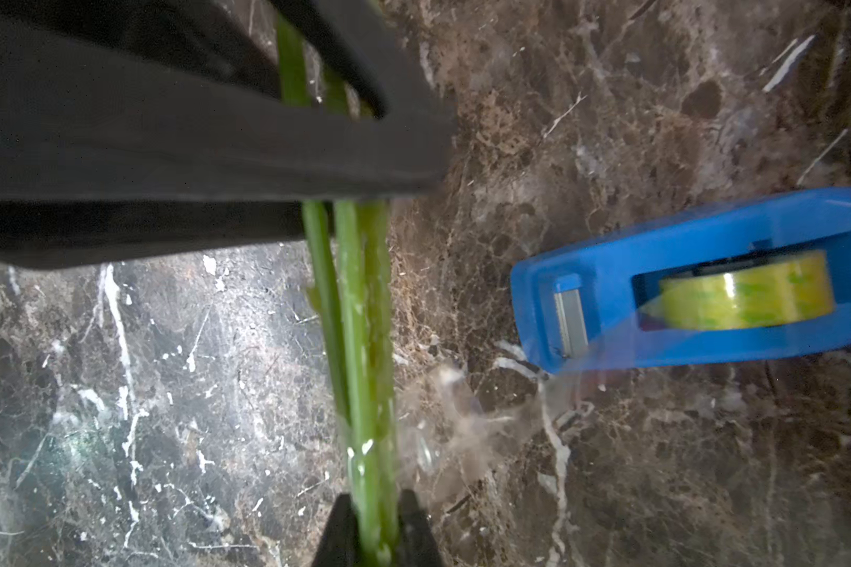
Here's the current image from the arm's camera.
**Can you tell me how I should move the hand, sideways, vertically and forward or back, to get to the small yellowish roll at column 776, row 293? [inches] Reply in plain English.**
5.0 in to the right, 1.6 in up and 1.7 in forward in the gripper frame.

